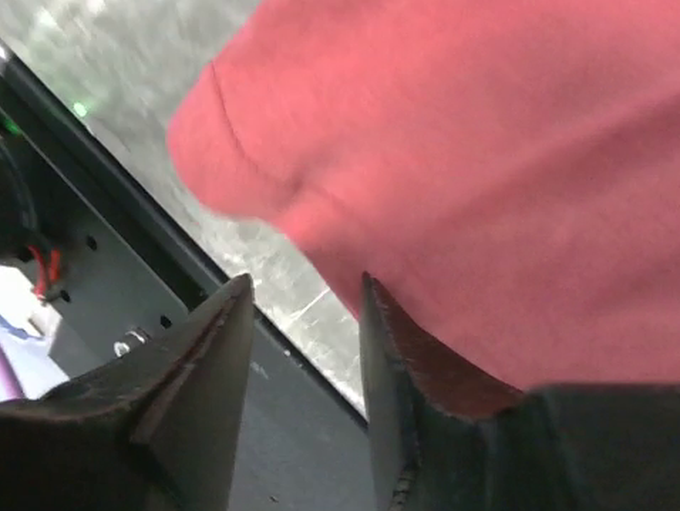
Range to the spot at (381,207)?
14.2 centimetres
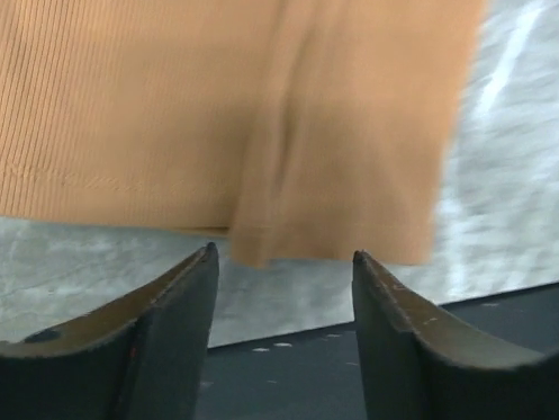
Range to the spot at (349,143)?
19.2 centimetres
